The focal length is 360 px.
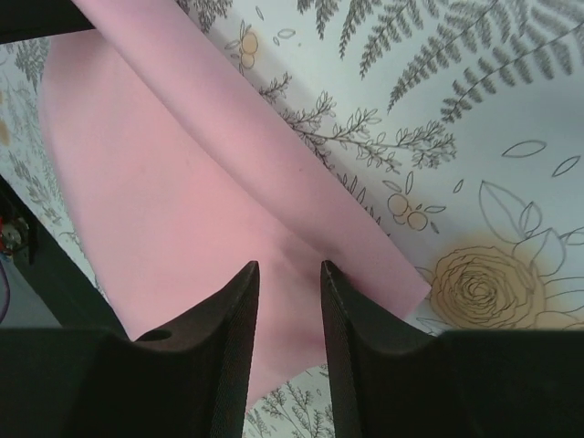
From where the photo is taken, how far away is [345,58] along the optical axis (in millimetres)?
149

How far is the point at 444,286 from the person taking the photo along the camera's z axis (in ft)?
0.49

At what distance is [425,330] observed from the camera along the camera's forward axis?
160 mm

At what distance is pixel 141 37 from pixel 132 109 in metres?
0.05

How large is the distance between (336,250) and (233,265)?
65mm

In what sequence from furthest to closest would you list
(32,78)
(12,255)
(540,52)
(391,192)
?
(12,255) → (32,78) → (391,192) → (540,52)

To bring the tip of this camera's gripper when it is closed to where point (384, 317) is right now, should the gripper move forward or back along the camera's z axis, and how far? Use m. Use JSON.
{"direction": "back", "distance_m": 0.062}

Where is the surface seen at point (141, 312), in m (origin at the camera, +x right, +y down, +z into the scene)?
(-0.095, 0.056, 0.225)

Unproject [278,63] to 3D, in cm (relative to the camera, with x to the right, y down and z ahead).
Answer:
(-0.6, -7.5, 16.7)

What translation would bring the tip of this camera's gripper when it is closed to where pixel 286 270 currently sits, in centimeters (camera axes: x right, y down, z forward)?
(-0.1, 0.3, 2.2)

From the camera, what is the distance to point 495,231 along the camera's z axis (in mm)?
134

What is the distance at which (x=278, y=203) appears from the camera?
0.477 feet

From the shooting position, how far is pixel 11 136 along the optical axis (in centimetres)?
36.4

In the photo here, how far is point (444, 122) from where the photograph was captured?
0.13 metres

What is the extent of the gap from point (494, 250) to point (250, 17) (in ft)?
0.49

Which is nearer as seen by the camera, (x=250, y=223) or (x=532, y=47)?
(x=532, y=47)

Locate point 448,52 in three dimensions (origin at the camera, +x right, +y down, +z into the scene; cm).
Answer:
(5.6, -6.1, 12.7)

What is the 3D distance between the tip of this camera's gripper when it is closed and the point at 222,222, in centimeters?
5.2

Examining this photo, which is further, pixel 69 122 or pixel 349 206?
pixel 69 122

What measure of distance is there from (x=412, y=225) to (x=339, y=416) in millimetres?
88

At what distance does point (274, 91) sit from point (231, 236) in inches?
2.93

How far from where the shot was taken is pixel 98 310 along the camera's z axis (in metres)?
0.36

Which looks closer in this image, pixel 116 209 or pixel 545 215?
pixel 545 215

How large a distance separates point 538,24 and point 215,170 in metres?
0.14

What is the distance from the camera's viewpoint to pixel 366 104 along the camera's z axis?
14.9 cm

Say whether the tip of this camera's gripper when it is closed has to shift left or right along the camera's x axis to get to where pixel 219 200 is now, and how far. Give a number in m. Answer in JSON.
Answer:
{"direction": "left", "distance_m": 0.035}

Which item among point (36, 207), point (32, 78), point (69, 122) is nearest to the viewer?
point (69, 122)
